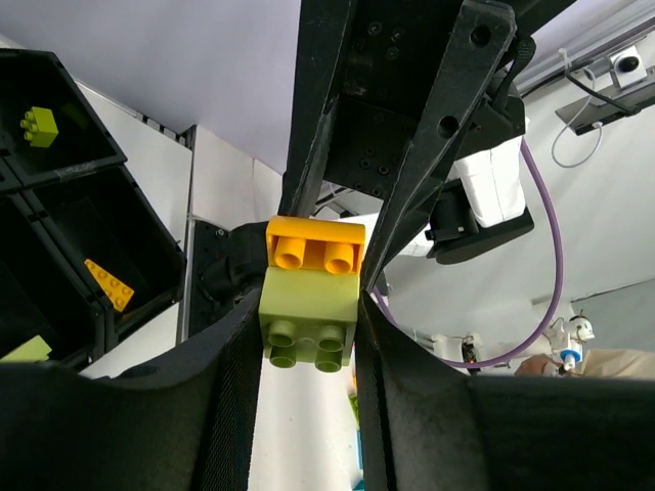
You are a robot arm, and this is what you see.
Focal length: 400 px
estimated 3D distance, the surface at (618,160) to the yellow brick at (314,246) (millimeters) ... 1259
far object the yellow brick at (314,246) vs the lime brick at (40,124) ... lime brick
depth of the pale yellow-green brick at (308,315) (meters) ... 0.126
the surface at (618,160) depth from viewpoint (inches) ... 42.5
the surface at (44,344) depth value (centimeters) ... 36.7
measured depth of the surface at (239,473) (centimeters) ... 9.8
